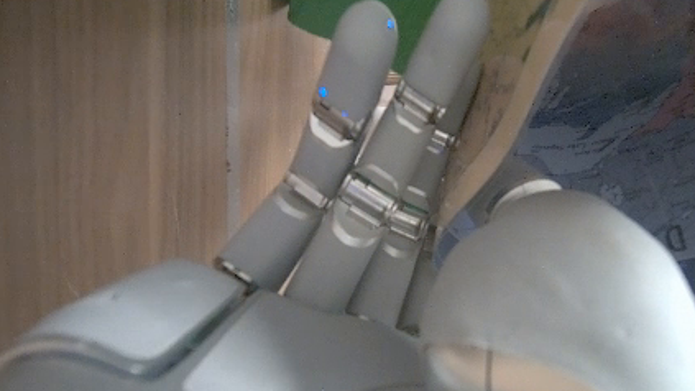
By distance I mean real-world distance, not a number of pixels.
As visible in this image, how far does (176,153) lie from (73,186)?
0.231ft

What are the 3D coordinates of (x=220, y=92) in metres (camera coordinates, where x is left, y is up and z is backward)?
(0.089, 0.068, -0.294)

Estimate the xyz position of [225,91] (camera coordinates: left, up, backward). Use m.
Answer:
(0.087, 0.070, -0.300)

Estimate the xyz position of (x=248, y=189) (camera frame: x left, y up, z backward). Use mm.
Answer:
(82, 3, -339)

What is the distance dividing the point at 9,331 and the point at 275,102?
27.6 centimetres

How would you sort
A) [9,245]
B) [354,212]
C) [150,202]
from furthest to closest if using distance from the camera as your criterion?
1. [150,202]
2. [9,245]
3. [354,212]

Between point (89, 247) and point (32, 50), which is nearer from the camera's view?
point (32, 50)

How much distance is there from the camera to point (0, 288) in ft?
0.493

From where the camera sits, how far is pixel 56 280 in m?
0.170

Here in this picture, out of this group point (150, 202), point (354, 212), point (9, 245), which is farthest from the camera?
point (150, 202)

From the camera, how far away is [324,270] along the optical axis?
3.72 inches

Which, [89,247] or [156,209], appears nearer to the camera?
[89,247]

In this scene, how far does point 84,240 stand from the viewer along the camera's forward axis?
0.600ft

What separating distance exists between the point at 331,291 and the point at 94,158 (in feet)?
0.484

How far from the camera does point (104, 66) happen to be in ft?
0.638

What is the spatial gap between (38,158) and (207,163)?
0.114m

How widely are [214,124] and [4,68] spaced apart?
5.20 inches

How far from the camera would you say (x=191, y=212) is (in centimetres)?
25.9

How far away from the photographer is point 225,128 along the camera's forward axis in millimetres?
301

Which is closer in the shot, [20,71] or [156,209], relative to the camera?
[20,71]

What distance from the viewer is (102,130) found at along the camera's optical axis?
19.3 centimetres

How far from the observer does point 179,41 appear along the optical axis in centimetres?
24.8
